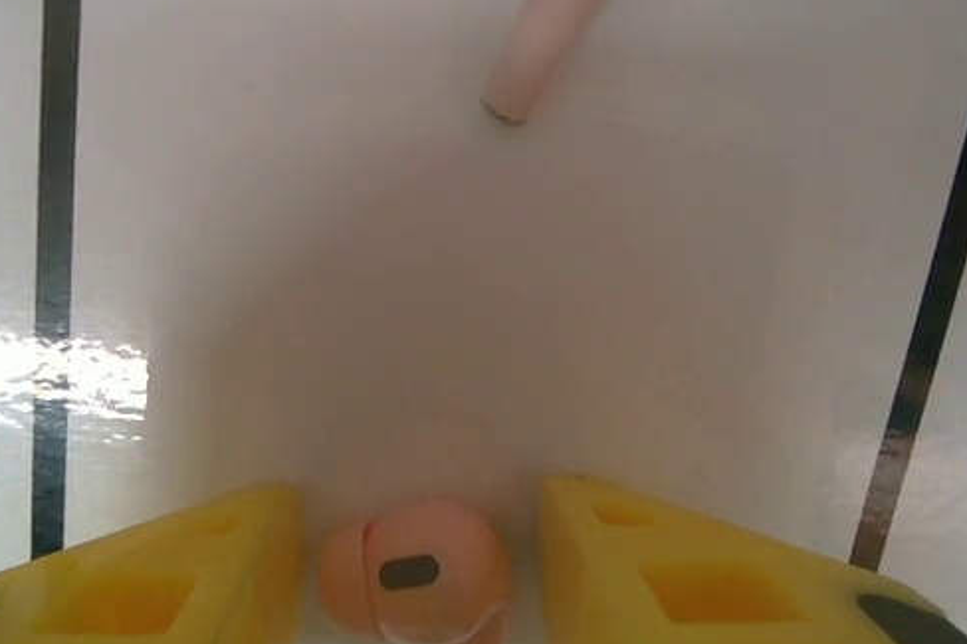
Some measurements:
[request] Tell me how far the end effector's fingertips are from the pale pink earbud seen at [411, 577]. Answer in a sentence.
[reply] From the fingertips, the distance to the pale pink earbud seen at [411, 577] comes to 0.5 inches.
